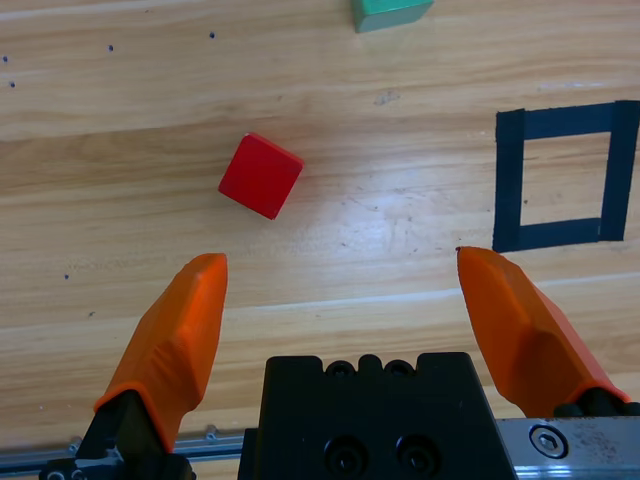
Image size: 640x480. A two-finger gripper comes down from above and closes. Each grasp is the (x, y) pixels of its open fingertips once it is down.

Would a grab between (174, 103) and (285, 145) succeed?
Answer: No

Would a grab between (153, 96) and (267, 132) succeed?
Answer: No

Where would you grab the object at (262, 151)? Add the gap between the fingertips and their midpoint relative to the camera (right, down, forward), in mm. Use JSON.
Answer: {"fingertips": [[224, 150], [305, 195]], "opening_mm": 63, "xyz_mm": [-36, -48, 270]}

